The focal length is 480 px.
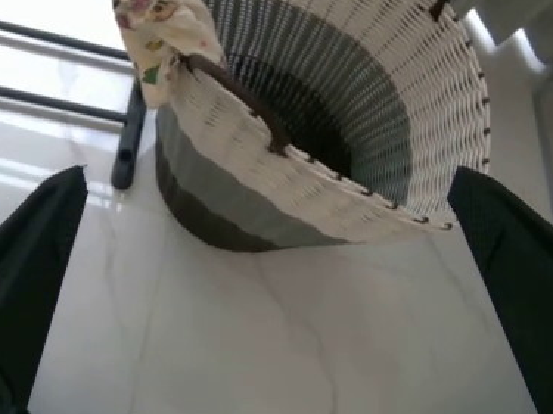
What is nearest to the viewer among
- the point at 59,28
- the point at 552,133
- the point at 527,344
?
the point at 527,344

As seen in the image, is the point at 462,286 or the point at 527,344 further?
the point at 462,286

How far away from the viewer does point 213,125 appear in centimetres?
56.6

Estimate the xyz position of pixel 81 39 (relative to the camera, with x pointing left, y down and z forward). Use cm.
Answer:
(40.7, -35.3, 95.8)

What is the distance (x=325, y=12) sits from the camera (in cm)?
76.5

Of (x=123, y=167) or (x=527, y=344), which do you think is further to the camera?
(x=123, y=167)

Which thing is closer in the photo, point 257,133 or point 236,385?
point 257,133

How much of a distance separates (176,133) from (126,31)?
16.9cm

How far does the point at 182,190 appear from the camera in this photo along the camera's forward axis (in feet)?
2.587

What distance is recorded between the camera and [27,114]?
0.868 metres

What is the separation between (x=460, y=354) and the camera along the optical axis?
3.533 ft

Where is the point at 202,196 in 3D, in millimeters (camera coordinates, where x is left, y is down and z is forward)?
(117, -16, 757)

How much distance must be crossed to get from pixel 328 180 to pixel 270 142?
0.076m

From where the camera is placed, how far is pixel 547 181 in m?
1.345

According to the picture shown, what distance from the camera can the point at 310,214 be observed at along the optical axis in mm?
635

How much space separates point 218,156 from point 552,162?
109.7cm

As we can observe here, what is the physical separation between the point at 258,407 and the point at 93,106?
0.656m

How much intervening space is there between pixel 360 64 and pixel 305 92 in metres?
0.132

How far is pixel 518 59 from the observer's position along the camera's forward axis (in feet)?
4.857

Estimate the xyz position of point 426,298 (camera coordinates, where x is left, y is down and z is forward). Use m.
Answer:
(-0.329, 0.200, 1.090)

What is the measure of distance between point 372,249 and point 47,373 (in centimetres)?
68.8

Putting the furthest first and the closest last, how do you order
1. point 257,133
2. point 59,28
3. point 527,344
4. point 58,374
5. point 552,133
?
point 552,133 > point 59,28 > point 58,374 > point 257,133 > point 527,344

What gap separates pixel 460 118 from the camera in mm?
679
